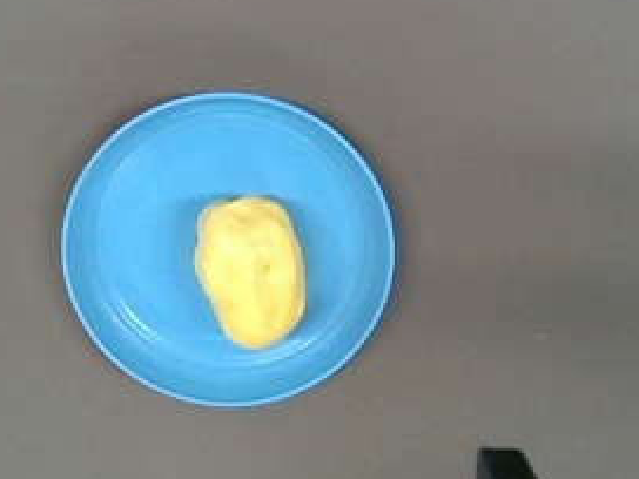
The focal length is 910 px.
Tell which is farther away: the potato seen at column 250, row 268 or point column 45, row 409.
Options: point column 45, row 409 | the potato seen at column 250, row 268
point column 45, row 409
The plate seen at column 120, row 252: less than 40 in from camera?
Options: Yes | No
Yes
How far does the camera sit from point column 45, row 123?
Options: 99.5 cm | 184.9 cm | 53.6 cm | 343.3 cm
53.6 cm
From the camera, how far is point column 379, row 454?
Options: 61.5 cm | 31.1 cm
61.5 cm
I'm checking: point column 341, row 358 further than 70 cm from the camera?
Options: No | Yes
No
